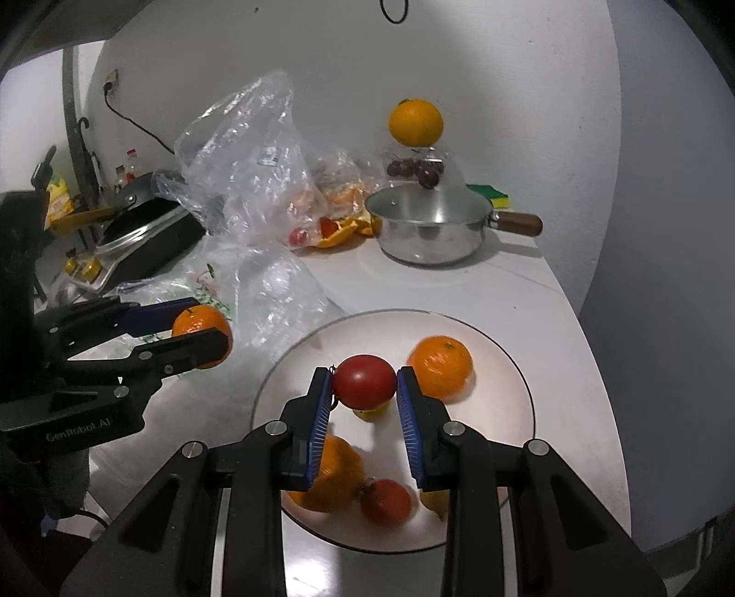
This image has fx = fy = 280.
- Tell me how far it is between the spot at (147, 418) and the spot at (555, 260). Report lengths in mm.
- 810 mm
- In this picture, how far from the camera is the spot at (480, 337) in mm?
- 191 mm
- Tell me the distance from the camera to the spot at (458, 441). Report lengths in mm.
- 68 mm
